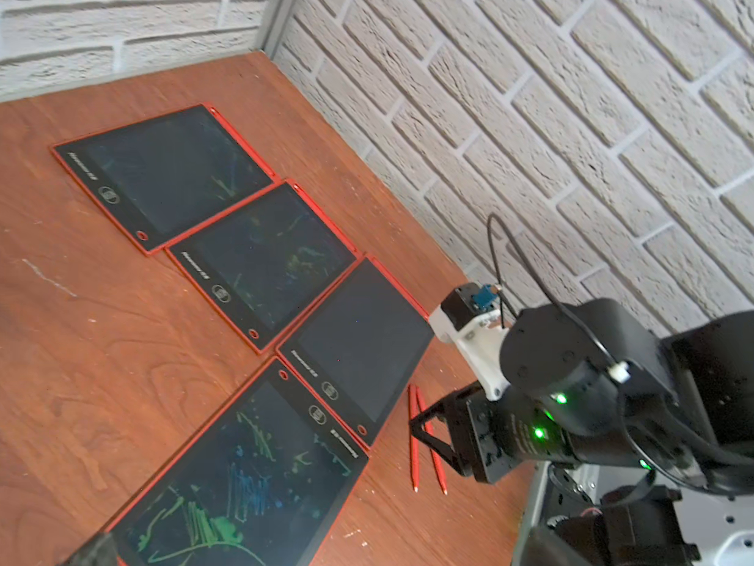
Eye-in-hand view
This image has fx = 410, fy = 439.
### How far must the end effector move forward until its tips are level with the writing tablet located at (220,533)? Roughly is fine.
Roughly 15 centimeters.

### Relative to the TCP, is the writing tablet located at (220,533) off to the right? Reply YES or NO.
NO

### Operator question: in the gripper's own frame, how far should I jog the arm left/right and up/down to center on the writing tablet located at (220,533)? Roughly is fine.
Left: 8 centimeters, down: 21 centimeters.

